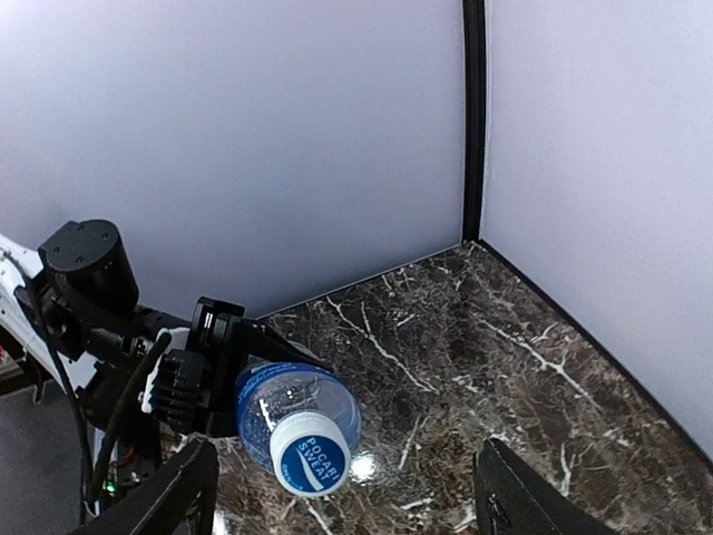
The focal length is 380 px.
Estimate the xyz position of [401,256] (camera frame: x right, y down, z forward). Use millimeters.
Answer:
(121, -25, 820)

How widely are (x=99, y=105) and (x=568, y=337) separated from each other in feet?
2.70

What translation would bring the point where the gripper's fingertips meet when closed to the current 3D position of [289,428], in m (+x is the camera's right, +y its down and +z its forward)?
(-0.022, 0.010, 0.044)

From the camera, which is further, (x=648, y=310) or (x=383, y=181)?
(x=383, y=181)

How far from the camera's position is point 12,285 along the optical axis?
0.863 feet

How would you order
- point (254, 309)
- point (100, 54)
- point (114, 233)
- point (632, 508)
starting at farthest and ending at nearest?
point (254, 309), point (100, 54), point (632, 508), point (114, 233)

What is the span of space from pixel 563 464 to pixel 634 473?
0.11m

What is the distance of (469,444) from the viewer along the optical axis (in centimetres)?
46.0

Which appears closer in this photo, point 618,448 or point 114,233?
point 114,233

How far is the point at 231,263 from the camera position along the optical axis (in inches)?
26.21

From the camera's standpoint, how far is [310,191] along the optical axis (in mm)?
653

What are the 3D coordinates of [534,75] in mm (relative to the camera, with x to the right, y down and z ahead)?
(309, -316, 519)

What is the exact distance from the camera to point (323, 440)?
0.13 metres

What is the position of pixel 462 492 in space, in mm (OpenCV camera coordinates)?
(148, 282, 409)

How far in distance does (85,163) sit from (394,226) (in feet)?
1.91

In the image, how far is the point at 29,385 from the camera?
599mm

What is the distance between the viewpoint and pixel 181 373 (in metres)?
0.17

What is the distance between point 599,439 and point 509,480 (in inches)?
20.03

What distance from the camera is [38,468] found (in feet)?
1.48

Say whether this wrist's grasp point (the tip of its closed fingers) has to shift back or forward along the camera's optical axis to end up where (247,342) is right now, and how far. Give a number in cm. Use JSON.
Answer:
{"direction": "forward", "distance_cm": 15.2}

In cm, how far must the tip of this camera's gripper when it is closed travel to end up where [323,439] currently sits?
4.1

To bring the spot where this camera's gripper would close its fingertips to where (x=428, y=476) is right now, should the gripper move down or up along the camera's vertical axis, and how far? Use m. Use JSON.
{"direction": "down", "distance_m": 0.216}

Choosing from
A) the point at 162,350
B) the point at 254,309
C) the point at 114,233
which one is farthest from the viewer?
the point at 254,309

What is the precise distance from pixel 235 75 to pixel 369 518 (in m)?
0.63

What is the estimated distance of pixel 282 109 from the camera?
55.8 cm

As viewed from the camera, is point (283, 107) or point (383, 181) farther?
point (383, 181)

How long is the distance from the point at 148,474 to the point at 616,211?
79.0 centimetres
